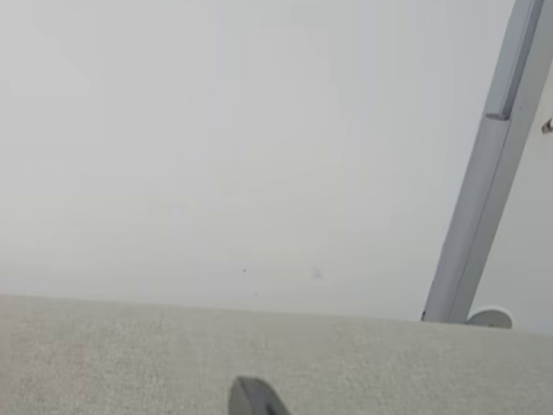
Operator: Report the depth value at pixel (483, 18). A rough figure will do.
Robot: approx. 55 centimeters
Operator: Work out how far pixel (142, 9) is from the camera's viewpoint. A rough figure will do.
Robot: approx. 50 centimeters
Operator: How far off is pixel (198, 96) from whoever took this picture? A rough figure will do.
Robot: approx. 53 centimeters
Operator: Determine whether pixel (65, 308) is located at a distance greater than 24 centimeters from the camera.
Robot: yes
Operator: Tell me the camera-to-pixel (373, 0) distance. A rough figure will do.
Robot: approx. 53 centimeters
